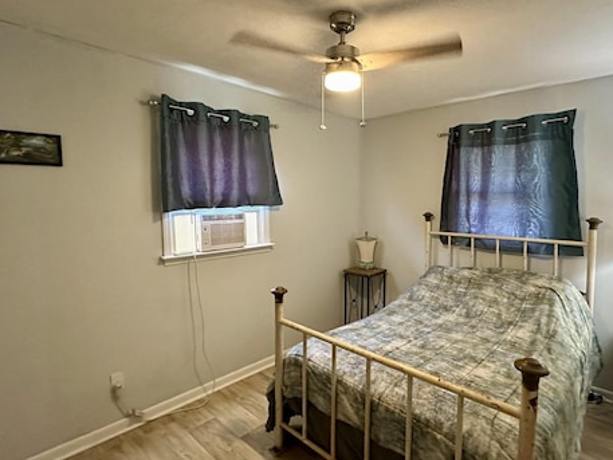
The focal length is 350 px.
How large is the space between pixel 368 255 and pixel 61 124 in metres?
2.76

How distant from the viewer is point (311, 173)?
3436mm

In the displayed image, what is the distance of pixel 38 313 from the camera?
2.06 metres

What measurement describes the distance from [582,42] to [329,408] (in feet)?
8.09

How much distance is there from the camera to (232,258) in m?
2.89

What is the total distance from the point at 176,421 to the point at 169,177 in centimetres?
164

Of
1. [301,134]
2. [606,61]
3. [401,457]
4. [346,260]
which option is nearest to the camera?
[401,457]

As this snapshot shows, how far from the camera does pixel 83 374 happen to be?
2.23 metres

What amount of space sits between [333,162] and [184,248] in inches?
67.7

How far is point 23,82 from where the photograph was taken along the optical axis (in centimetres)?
195

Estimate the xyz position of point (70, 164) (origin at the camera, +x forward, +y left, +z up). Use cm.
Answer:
(212, 133, 38)

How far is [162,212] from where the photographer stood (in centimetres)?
245

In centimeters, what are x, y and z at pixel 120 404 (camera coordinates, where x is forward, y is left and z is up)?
(238, 118, -112)

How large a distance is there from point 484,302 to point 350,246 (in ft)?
5.42

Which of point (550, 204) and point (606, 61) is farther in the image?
point (550, 204)

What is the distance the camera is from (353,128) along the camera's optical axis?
12.6 feet

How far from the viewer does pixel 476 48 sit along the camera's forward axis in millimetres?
2008

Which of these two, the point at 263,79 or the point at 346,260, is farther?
the point at 346,260

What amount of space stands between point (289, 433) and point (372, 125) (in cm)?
303

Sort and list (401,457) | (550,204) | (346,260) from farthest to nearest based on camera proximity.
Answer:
(346,260), (550,204), (401,457)

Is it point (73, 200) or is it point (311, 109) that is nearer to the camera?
point (73, 200)

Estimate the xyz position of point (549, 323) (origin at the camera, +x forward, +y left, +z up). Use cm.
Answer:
(212, -153, -59)

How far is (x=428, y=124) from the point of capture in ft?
11.0
